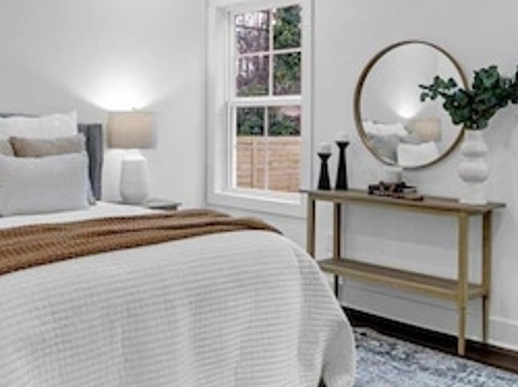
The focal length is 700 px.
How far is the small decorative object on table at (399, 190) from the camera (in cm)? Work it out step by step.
Endpoints: (367, 189), (423, 196)
Actual span ≈ 32.2 cm
Span in the image = √((423 − 367)² + (196 − 189)²) = 56 px
Distance = focal length × actual span ÷ span in the image = 700 × 32.2 ÷ 56 = 402.5 cm
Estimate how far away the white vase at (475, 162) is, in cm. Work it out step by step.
Endpoints: (472, 129), (472, 203)
Actual span ≈ 39.0 cm
Span in the image = 203 − 129 = 74 px
Distance = focal length × actual span ÷ span in the image = 700 × 39.0 ÷ 74 = 368.9 cm
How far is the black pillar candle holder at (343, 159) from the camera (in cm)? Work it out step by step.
Endpoints: (342, 135), (341, 190)
Actual span ≈ 34.3 cm
Span in the image = √((342 − 341)² + (190 − 135)²) = 55 px
Distance = focal length × actual span ÷ span in the image = 700 × 34.3 ÷ 55 = 436.5 cm
